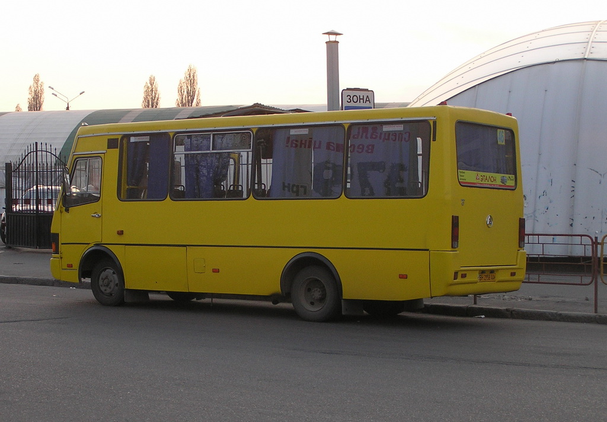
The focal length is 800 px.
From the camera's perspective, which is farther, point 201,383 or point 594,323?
point 594,323

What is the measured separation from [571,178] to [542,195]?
73 cm

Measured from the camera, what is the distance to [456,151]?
10.2 m

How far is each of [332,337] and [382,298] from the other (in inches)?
43.6

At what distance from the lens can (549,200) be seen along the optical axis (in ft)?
58.7

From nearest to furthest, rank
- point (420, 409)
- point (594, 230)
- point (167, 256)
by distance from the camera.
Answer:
point (420, 409) < point (167, 256) < point (594, 230)

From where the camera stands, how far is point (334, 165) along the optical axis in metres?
10.8

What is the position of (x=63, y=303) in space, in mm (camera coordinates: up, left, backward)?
(-1526, 3980, -13320)

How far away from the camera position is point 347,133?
10.8m

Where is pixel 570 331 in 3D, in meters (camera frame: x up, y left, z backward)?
(-1.56, -3.45, -10.38)

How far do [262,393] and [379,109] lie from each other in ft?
16.8

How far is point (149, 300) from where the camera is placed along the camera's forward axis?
45.8 feet

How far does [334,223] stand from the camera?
35.4 feet

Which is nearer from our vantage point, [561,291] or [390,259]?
[390,259]

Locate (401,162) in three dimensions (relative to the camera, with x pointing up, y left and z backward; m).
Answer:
(0.63, -1.26, -10.33)

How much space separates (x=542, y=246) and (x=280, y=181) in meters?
5.61

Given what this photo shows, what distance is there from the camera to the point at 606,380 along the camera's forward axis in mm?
7062

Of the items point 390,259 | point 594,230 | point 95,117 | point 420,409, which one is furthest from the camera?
point 95,117

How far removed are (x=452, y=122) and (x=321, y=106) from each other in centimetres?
4486

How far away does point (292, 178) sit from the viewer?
1116cm

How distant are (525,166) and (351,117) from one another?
28.3 ft

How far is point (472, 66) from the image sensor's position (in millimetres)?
22516

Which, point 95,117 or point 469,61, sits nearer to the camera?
point 469,61
